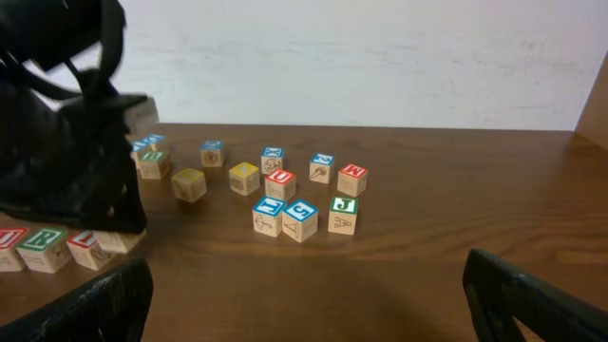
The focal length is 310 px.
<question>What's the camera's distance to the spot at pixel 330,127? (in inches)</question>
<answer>24.2 inches</answer>
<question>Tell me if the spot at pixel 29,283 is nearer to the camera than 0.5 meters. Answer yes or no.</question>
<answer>yes</answer>
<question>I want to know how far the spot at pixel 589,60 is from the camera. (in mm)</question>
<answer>570 millimeters</answer>
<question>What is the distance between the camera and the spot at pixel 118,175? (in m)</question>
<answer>0.233 meters</answer>
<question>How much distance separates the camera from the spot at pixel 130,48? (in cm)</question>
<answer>55.3 centimeters</answer>
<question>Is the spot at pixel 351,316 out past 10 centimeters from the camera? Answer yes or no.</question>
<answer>yes</answer>
